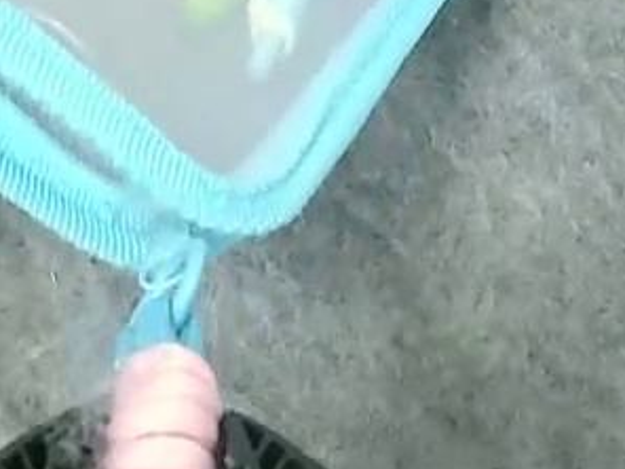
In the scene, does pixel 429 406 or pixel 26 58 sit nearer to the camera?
pixel 26 58

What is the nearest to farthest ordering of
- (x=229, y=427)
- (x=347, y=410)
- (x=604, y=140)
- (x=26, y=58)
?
(x=229, y=427), (x=26, y=58), (x=347, y=410), (x=604, y=140)

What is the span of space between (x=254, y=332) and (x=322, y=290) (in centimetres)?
2.3

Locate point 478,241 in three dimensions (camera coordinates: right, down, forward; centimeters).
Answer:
(4.8, 0.2, 28.6)

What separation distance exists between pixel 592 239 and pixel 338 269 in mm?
78

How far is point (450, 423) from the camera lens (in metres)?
0.27

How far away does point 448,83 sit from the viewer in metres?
0.29

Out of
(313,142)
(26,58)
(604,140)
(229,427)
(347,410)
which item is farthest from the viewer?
(604,140)

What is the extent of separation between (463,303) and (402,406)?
0.116 ft

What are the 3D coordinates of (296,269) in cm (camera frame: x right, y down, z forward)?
(-0.5, 1.0, 27.2)

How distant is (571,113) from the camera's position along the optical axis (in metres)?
0.30

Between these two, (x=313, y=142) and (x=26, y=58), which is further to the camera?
(x=313, y=142)

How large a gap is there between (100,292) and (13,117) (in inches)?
2.61

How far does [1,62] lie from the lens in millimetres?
187

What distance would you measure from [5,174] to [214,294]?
0.249 feet

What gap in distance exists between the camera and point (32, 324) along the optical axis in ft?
0.83

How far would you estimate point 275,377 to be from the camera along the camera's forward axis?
0.27 meters

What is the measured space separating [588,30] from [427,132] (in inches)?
2.46

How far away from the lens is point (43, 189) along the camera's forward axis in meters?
0.21

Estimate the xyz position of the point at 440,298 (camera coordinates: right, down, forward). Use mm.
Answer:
(37, 19, 280)

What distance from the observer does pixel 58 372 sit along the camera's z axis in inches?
9.91

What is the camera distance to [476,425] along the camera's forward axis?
0.903ft

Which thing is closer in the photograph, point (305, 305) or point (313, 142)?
point (313, 142)
